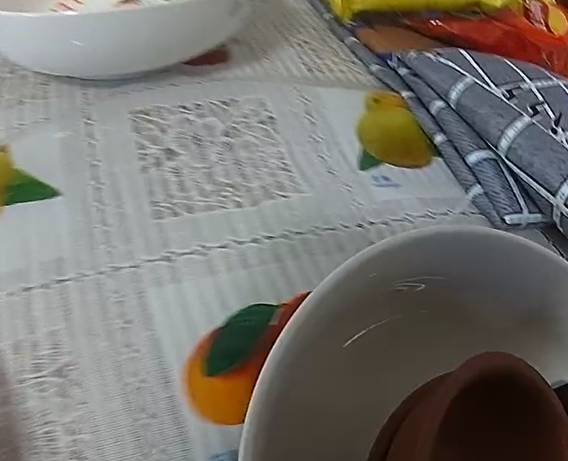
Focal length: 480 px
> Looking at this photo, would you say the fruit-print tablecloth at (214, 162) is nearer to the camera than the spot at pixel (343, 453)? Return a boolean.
False
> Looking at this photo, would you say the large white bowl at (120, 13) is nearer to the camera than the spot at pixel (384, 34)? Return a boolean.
True
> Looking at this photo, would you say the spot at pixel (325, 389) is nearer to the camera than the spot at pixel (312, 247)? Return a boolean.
True
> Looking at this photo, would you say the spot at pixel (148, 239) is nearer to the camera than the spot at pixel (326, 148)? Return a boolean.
True
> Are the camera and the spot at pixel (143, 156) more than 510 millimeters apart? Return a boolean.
False
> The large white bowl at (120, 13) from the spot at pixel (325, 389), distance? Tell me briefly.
202 millimeters or so.
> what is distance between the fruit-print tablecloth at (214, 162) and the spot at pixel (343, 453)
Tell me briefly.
Roughly 172 millimeters in a straight line.
